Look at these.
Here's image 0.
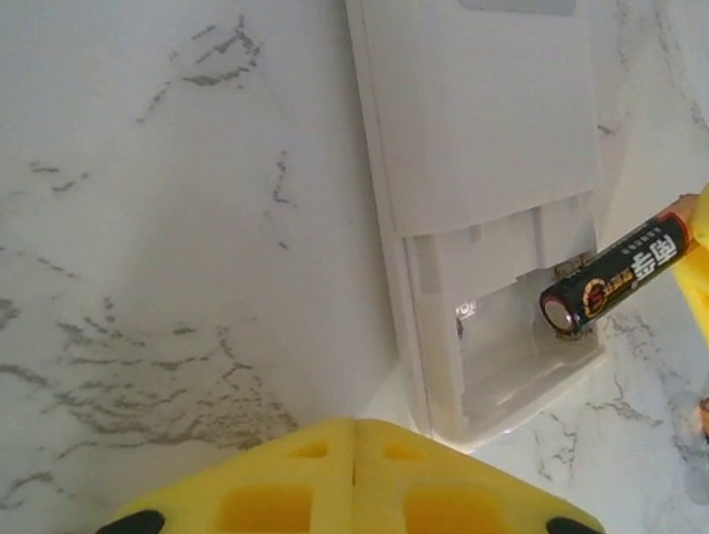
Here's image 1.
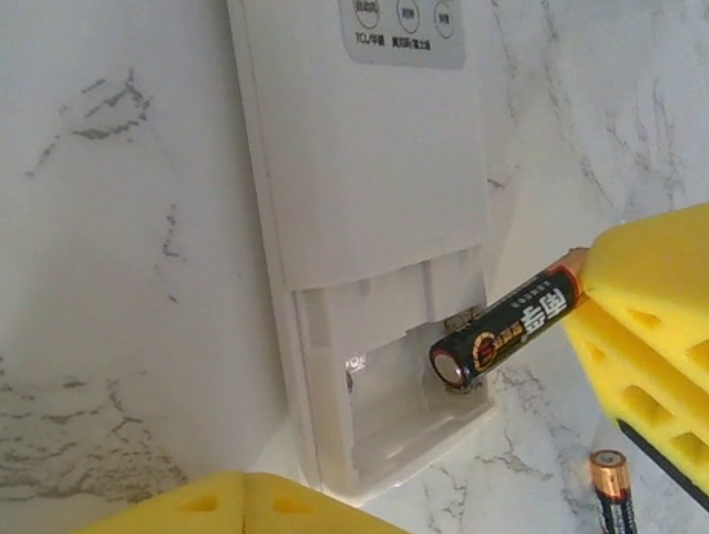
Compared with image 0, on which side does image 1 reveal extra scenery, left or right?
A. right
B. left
A.
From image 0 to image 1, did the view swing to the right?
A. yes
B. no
A.
